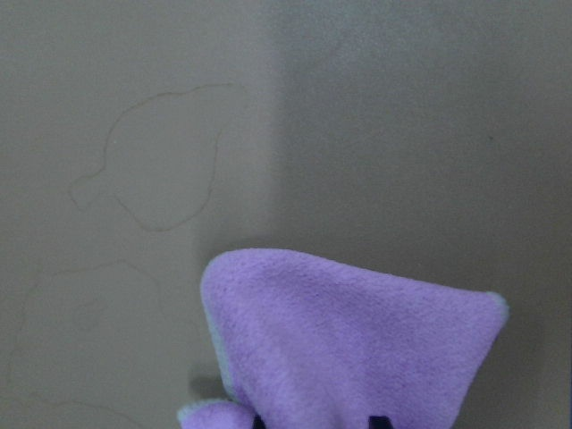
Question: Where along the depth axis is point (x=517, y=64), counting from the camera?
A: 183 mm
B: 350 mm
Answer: A: 183 mm

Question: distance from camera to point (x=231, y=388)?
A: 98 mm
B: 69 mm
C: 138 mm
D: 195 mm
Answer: D: 195 mm

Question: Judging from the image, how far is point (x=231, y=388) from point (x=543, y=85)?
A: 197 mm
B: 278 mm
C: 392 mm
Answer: A: 197 mm

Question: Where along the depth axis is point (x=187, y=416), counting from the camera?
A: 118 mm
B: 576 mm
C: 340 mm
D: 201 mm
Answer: D: 201 mm

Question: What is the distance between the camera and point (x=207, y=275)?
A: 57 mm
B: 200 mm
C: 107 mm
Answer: B: 200 mm

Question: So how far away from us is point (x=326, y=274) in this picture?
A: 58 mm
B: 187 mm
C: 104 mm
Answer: B: 187 mm

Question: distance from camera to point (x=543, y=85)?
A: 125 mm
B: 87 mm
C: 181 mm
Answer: C: 181 mm

